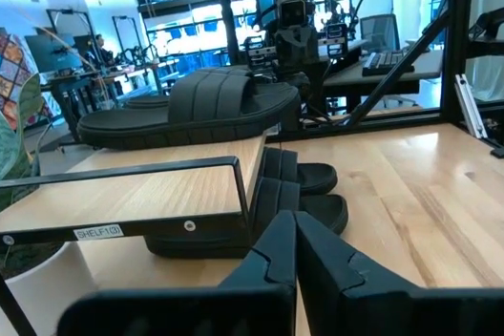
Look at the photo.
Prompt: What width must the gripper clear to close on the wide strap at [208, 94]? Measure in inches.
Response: 2.8

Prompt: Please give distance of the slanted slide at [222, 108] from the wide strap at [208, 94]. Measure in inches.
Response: 0.8

